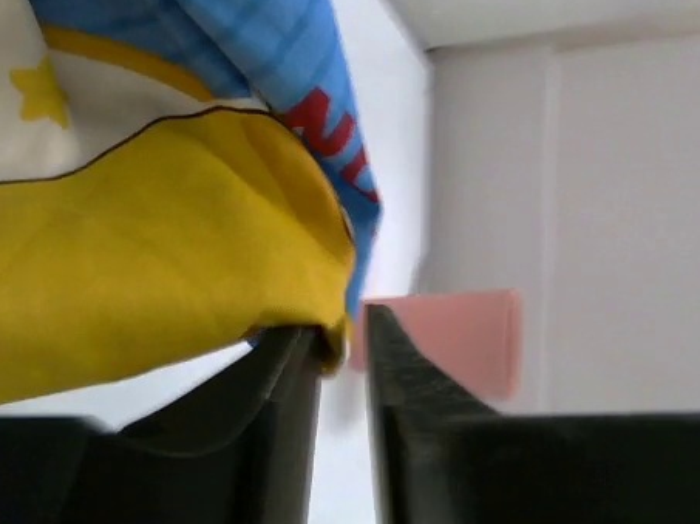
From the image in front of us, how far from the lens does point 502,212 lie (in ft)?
2.414

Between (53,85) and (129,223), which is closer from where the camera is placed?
(129,223)

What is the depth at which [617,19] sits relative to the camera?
2.210 feet

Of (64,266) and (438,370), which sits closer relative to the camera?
(438,370)

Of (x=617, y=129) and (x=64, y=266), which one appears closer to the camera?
(x=64, y=266)

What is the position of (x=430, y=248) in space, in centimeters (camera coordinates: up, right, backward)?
(1.6, 9.2, -68.6)

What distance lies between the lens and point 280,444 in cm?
8.4

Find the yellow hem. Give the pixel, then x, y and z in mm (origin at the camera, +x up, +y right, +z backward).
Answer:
[323, 323], at (-14, -6, -139)

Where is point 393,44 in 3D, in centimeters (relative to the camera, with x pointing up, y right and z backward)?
(19.6, 3.9, -53.7)

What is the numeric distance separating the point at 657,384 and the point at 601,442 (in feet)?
2.385

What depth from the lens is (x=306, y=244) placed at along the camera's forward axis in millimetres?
154

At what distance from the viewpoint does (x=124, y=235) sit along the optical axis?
0.158m

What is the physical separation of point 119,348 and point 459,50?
0.707 meters

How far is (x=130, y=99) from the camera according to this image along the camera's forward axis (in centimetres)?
17.2

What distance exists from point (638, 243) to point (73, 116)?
2.112 ft

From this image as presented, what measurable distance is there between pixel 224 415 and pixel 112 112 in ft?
0.422

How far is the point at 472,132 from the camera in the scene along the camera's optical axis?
752mm

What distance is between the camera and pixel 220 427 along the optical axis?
7.4cm
